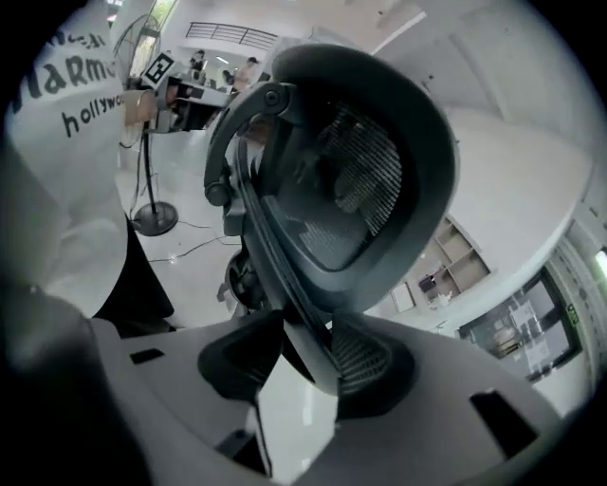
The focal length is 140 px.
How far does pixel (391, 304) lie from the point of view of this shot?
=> Estimated at 101.4cm.
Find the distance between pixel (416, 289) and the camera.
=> 95.3cm, roughly.
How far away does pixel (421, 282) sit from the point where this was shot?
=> I'd estimate 99.1cm.
